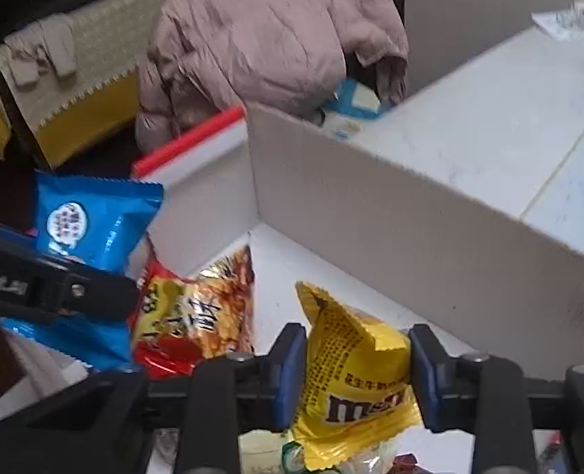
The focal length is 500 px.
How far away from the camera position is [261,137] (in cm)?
35.3

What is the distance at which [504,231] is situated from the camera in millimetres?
241

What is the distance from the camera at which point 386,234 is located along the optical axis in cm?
31.2

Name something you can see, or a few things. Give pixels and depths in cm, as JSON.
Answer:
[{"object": "red-orange snack packet", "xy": [205, 311], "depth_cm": 27.5}]

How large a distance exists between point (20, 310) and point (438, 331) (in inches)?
9.95

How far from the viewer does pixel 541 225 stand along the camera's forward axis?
0.38m

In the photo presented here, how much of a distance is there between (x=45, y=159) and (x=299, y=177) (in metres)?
1.53

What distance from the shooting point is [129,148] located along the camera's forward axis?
179.1cm

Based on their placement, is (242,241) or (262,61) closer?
(242,241)

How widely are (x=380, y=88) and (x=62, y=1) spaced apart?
1.15 meters

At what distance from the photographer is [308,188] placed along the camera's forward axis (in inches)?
13.56

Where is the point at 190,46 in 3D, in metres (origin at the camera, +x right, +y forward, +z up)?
(-0.215, 0.977, 0.384)

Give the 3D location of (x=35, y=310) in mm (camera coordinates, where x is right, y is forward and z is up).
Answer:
(-87, 155, -25)

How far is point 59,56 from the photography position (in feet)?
4.70

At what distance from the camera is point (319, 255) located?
0.38 m

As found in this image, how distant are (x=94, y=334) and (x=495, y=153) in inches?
15.52

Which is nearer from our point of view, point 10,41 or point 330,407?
point 330,407

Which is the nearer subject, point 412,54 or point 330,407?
point 330,407
